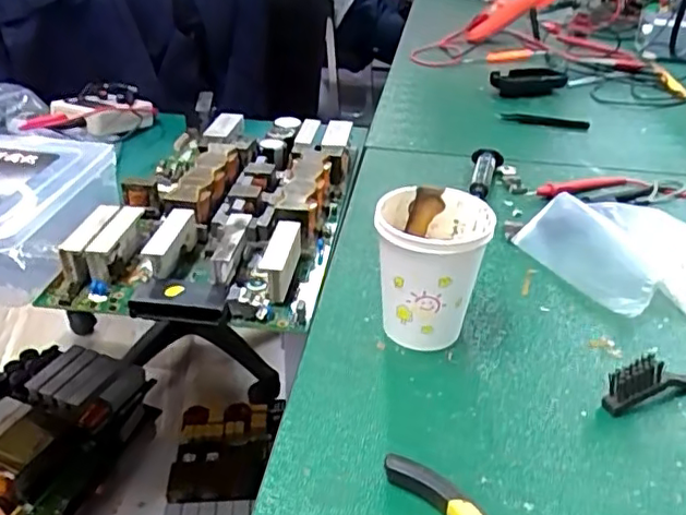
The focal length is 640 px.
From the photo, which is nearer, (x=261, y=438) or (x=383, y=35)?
(x=261, y=438)

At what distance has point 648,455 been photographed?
356 millimetres

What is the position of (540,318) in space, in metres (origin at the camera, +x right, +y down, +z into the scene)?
(0.141, 0.043, 0.462)

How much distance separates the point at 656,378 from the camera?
14.78 inches

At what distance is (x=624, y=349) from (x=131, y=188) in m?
0.406

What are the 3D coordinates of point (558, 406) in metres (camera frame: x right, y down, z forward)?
(0.130, 0.090, 0.388)

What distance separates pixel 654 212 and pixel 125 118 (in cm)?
53.9

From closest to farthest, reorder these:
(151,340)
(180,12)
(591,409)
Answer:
(591,409) → (180,12) → (151,340)

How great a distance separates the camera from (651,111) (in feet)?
2.833

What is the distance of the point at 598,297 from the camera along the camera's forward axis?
1.562 feet

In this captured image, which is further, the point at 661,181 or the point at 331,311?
the point at 661,181

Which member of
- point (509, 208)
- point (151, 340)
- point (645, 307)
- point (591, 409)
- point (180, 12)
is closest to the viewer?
point (591, 409)

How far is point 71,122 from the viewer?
2.289 ft

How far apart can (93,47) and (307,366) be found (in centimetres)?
59.4

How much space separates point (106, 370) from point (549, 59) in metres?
0.862

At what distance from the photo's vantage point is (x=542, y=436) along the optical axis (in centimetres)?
36.8

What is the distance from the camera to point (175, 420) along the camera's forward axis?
4.669 ft

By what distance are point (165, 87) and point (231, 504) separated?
1.968ft

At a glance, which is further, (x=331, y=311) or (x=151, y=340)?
(x=151, y=340)

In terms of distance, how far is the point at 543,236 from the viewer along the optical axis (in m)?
0.544

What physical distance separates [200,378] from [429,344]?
124.6 cm

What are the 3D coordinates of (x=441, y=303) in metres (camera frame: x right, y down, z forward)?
(0.061, 0.029, 0.400)

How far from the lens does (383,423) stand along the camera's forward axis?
37.5 cm
